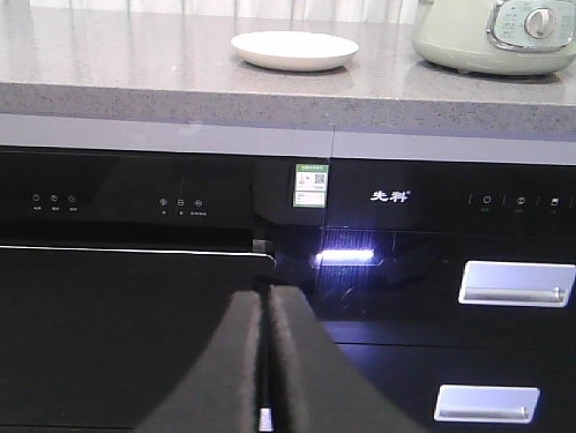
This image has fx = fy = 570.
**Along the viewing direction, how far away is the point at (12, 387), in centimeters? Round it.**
approximately 95 cm

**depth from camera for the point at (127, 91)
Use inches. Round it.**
approximately 27 in

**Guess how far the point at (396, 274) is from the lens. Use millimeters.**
approximately 854 mm

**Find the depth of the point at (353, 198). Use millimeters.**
approximately 796 mm

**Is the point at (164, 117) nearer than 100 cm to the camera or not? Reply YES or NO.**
YES

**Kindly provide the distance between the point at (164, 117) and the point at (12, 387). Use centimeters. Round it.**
approximately 55 cm

